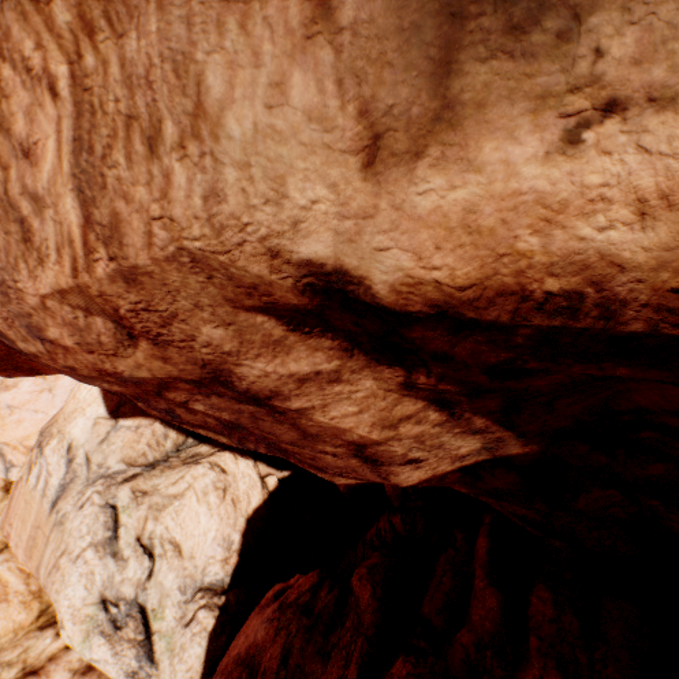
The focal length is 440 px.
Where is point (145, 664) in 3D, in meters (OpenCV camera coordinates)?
(-4.79, 8.06, 10.49)

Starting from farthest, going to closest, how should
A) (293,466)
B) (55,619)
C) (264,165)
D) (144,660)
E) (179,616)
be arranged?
(293,466)
(55,619)
(179,616)
(144,660)
(264,165)

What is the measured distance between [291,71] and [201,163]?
2.30ft

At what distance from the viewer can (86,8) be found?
2703 millimetres

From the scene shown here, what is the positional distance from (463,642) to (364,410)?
20.3 ft

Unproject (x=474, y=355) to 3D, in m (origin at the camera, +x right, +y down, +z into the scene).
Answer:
(0.89, 0.11, 2.82)

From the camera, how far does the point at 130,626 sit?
1098 centimetres

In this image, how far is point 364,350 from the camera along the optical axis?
11.4 feet

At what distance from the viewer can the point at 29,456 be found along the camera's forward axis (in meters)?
14.3

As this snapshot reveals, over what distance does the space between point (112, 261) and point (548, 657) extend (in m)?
8.29

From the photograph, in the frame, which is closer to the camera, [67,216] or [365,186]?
[365,186]

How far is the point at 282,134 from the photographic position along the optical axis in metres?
2.26

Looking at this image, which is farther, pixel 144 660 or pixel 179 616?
pixel 179 616

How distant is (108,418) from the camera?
44.4 ft

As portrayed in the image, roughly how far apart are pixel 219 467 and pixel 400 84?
44.9ft

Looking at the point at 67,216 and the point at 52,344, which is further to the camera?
the point at 52,344

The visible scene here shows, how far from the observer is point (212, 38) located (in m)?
2.38

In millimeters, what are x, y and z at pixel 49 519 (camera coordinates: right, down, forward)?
(-8159, 5120, 12331)

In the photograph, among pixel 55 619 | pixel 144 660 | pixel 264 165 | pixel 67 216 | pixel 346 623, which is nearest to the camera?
pixel 264 165

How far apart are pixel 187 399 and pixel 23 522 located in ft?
40.5

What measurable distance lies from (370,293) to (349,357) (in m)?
1.03

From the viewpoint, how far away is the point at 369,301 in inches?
104

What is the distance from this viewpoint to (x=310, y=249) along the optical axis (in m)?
2.53
